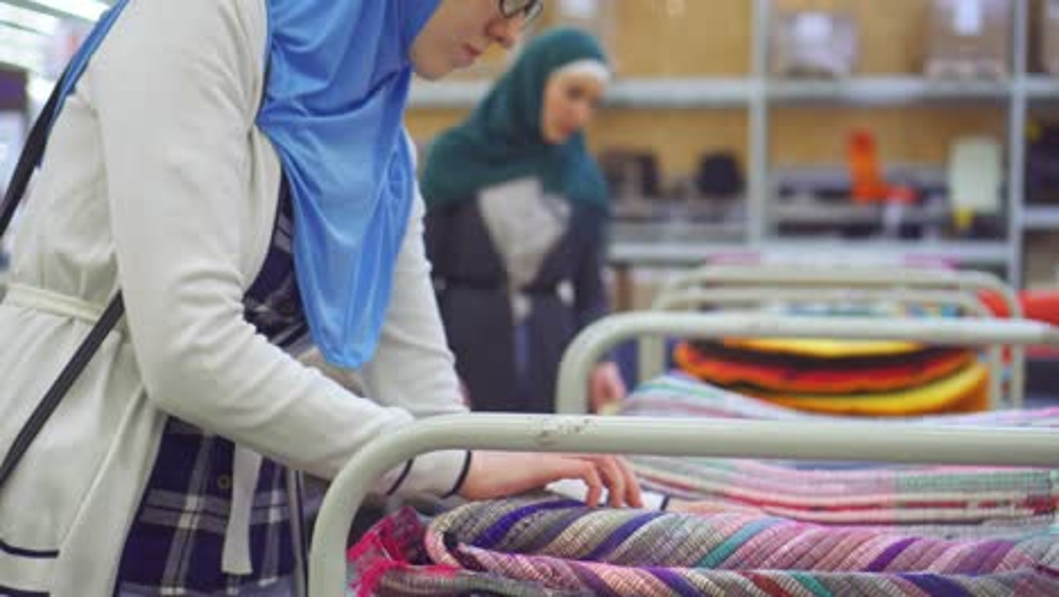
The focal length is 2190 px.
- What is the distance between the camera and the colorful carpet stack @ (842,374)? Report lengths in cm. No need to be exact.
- approx. 442 centimetres
